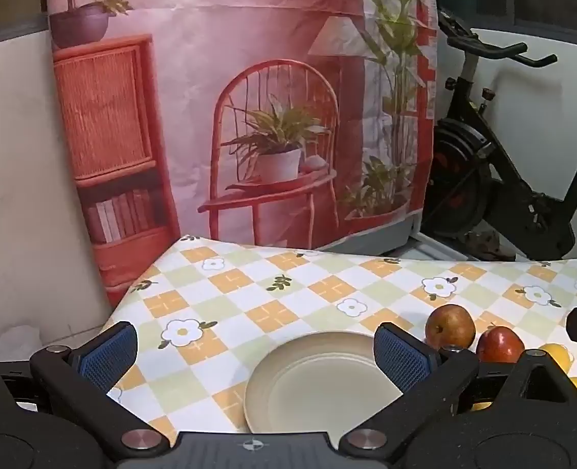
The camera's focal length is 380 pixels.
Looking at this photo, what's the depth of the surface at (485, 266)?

0.623 meters

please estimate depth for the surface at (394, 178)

1.347 meters

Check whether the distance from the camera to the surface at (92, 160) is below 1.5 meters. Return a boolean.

true

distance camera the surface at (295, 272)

0.619 meters

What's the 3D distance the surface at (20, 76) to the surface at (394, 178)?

1.261 meters

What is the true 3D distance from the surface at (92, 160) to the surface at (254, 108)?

0.417 meters

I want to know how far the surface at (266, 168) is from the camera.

1.013 meters

